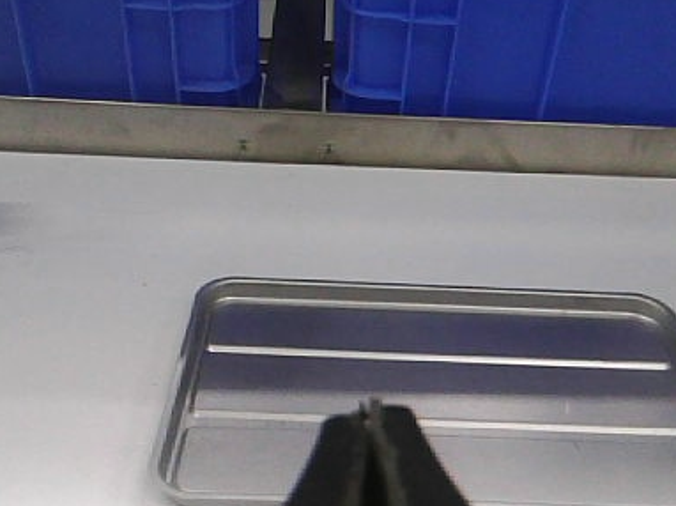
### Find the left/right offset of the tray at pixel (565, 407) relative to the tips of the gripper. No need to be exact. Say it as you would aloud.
right: nine centimetres

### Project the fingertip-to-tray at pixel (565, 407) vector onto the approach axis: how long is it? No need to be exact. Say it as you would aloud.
twenty-three centimetres

